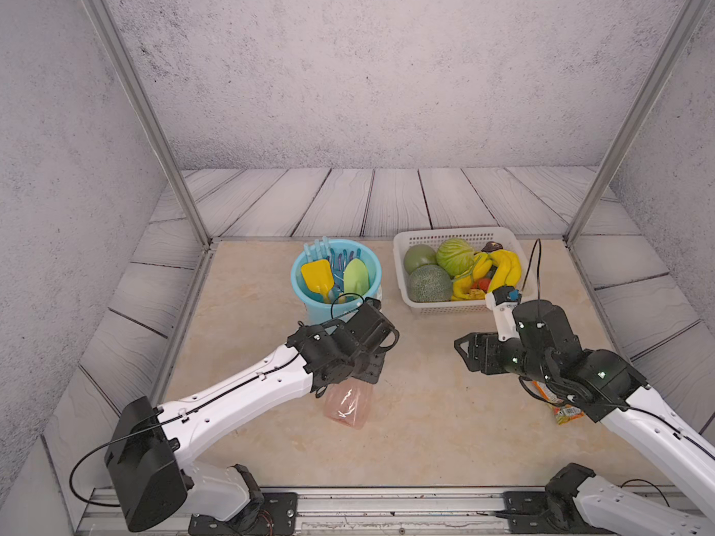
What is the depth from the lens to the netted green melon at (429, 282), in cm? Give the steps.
Edges: (429, 263), (429, 301)
Actual size ≈ 9.7 cm
Size in pixels = 301 − 263 = 38 px
Focal length ≈ 390 px
Distance = focal length × actual size ÷ size in pixels = 390 × 9.7 ÷ 38 = 99.6 cm
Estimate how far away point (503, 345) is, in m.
0.639
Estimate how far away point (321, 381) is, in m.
0.531
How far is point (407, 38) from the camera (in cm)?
83.8
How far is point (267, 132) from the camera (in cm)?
99.9
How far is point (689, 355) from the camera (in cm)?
82.6
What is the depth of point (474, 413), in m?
0.873
